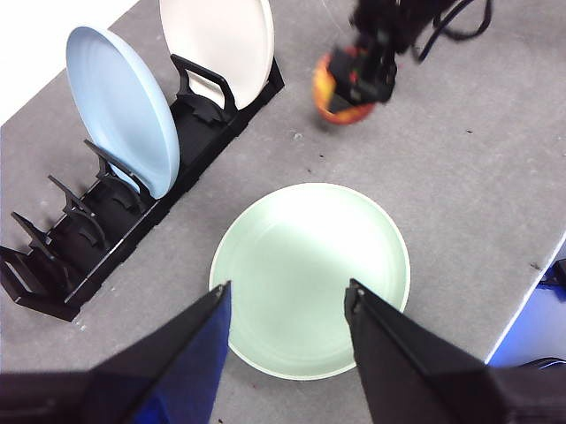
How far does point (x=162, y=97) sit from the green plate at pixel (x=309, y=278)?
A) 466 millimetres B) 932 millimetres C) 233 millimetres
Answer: C
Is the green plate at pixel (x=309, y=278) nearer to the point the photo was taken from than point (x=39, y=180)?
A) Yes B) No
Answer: A
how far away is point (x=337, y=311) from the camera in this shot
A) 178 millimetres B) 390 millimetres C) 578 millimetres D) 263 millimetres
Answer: B
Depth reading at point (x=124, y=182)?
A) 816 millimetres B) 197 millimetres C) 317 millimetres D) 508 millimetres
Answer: D
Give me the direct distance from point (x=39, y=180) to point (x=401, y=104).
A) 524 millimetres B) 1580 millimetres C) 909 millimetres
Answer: A
